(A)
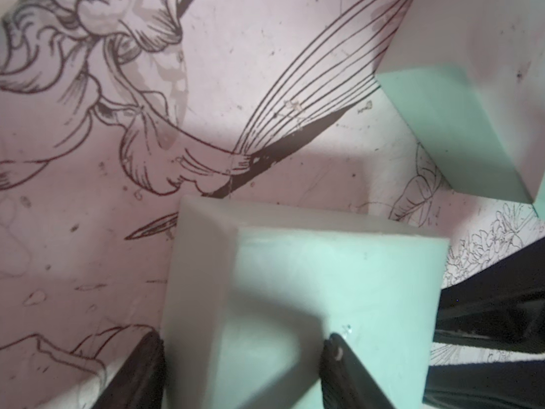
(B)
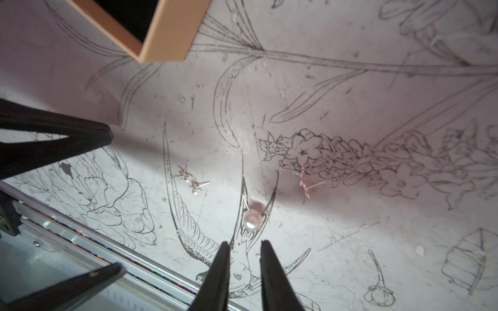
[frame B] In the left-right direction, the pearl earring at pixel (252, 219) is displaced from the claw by 0.5 cm to the right.
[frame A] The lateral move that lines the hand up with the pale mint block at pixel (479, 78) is 8.6 cm to the right.
